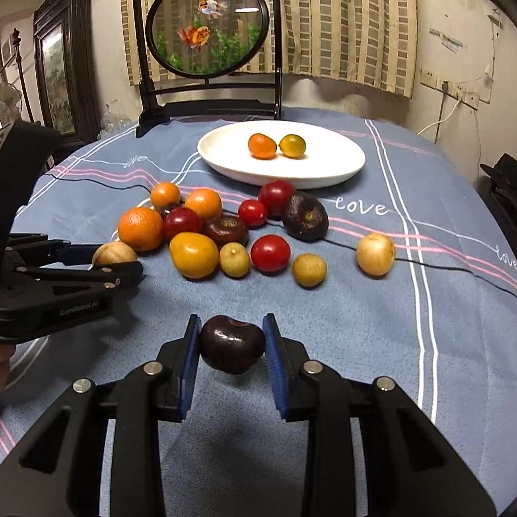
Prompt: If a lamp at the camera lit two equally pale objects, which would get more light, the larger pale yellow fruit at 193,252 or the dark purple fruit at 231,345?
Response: the dark purple fruit

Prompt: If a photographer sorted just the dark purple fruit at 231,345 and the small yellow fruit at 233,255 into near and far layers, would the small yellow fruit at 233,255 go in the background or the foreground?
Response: the background

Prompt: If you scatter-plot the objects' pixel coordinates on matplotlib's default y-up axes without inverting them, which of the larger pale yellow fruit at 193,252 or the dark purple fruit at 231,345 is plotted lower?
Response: the larger pale yellow fruit

